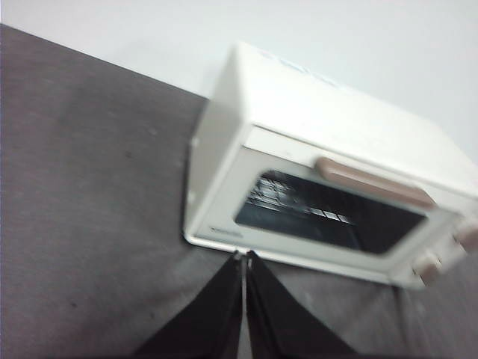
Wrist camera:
How far across, left or right, is the steamer from the jaws? -> Right by 7.8 cm.
How far in front of the tool tip does the steamer sit along the approach axis, ignoring sideways offset? -> 19.6 cm.
